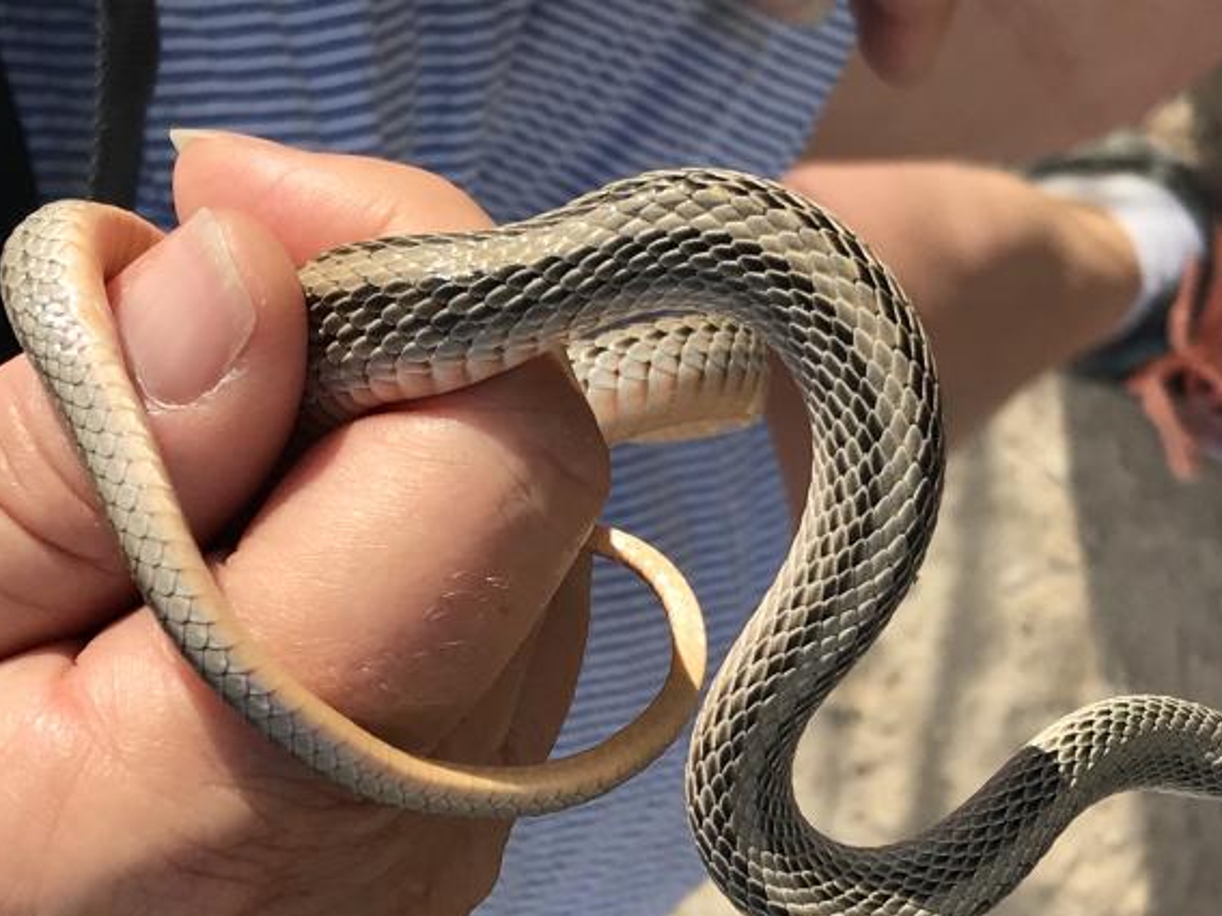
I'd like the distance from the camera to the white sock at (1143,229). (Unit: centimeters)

roughly 87.0 cm

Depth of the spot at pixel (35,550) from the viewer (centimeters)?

roughly 44.9 cm

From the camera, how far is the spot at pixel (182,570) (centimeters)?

roughly 44.3 cm

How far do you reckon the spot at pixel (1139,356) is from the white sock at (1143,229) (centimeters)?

roughly 5.6 cm

